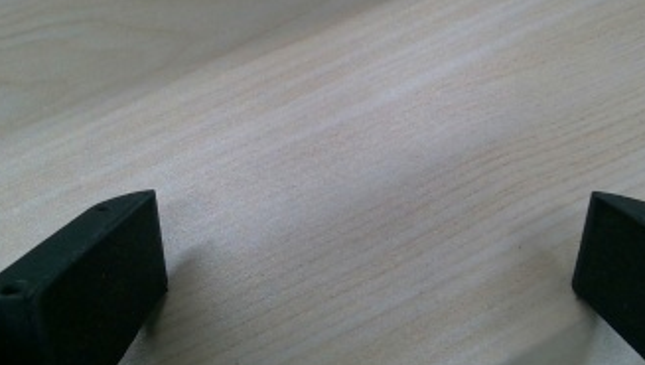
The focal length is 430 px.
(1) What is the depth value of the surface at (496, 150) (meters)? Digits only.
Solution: 0.155
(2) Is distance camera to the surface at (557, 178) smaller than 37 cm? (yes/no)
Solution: yes
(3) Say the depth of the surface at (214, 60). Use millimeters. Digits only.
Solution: 180
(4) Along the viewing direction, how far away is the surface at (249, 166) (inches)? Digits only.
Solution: 6.1
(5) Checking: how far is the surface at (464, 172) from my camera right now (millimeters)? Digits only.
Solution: 151
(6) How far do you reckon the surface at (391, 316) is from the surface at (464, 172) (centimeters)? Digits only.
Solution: 5.7
